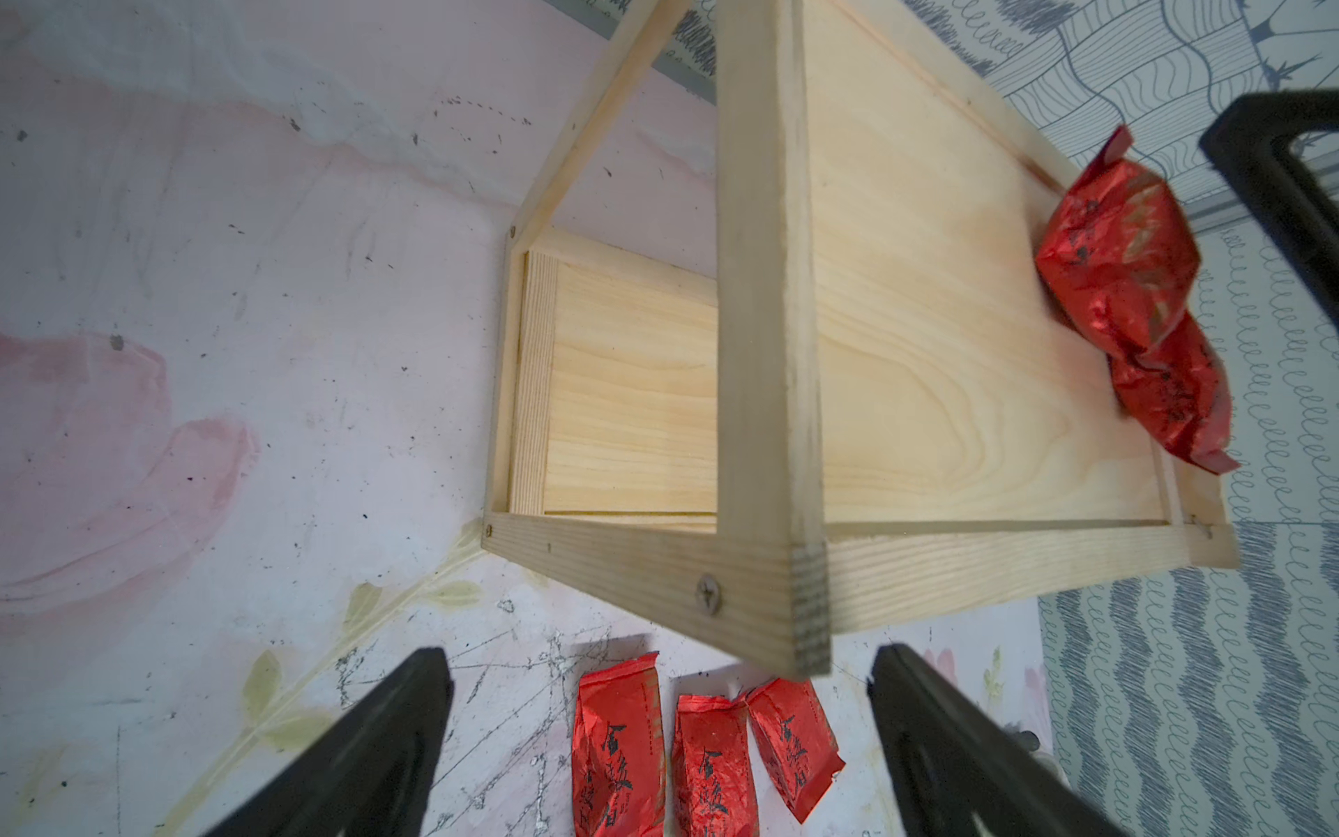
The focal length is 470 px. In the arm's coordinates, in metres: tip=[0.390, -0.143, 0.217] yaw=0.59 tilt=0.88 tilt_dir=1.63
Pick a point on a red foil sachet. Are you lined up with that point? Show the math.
Red foil sachet: pixel (797, 745)
Going straight down, the gripper lands at: (474, 588)
Offset right in the picture ≈ 0.223 m
Offset up in the picture ≈ -0.109 m
Picture right, in the arm's axes = (cos(yaw), sin(yaw)) = (cos(0.59), sin(0.59)) = (0.831, 0.556)
Picture up, in the arm's axes = (-sin(yaw), cos(yaw)) = (-0.556, 0.831)
Move = offset right × picture right + offset up × picture up = 0.223 × (0.831, 0.556) + (-0.109) × (-0.556, 0.831) = (0.246, 0.033) m
Target = tip + move = (0.390, -0.143) + (0.246, 0.033) = (0.636, -0.110) m
Length of the move = √(0.246² + 0.033²) = 0.248 m
Lined up (within 0.02 m)? 0.248 ≥ 0.02, so no
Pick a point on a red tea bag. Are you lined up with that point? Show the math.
Red tea bag: pixel (616, 734)
Going straight down, the gripper lands at: (474, 588)
Offset right in the picture ≈ 0.081 m
Offset up in the picture ≈ -0.077 m
Picture right, in the arm's axes = (cos(yaw), sin(yaw)) = (cos(0.59), sin(0.59)) = (0.831, 0.556)
Picture up, in the arm's axes = (-sin(yaw), cos(yaw)) = (-0.556, 0.831)
Move = offset right × picture right + offset up × picture up = 0.081 × (0.831, 0.556) + (-0.077) × (-0.556, 0.831) = (0.110, -0.019) m
Target = tip + move = (0.390, -0.143) + (0.110, -0.019) = (0.500, -0.162) m
Length of the move = √(0.110² + (-0.019)²) = 0.112 m
Lined up (within 0.02 m)? 0.112 ≥ 0.02, so no
